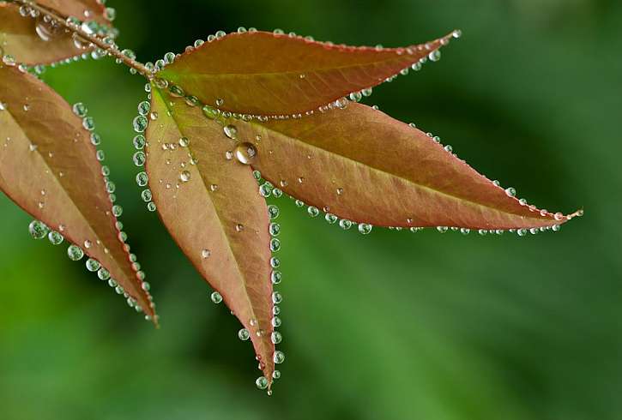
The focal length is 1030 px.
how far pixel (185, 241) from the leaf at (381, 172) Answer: roughly 2.6 centimetres
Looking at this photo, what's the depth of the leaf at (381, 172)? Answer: roughly 12.8 centimetres
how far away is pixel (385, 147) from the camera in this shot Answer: roughly 12.7 centimetres
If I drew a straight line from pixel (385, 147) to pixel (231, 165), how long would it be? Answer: roughly 2.0 centimetres
